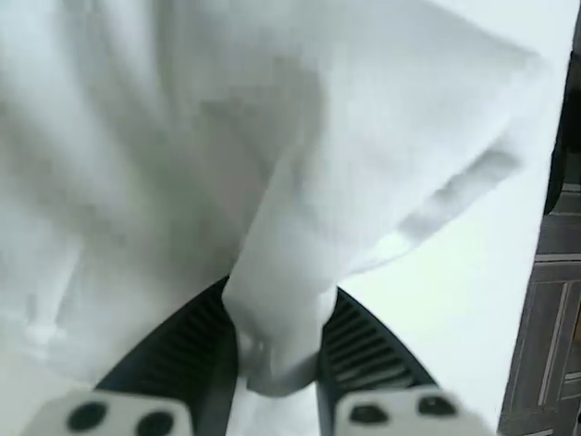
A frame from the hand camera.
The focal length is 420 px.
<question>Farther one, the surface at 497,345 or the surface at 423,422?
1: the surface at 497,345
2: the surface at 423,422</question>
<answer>1</answer>
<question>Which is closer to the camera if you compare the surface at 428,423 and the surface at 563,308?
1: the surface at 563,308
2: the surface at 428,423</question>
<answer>2</answer>
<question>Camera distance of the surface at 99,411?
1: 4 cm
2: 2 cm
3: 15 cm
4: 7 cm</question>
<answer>4</answer>
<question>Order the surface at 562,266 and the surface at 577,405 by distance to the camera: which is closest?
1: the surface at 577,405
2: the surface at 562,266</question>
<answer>2</answer>
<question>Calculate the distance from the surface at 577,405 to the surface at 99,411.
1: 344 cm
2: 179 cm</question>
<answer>2</answer>
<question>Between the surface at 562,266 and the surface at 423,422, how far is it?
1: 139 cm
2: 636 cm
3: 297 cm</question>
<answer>1</answer>
